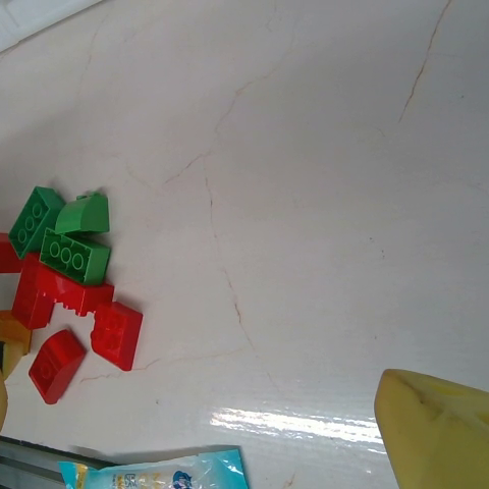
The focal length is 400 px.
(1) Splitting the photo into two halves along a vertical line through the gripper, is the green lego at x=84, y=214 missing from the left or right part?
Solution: right
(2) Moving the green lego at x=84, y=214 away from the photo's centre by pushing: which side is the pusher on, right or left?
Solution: right
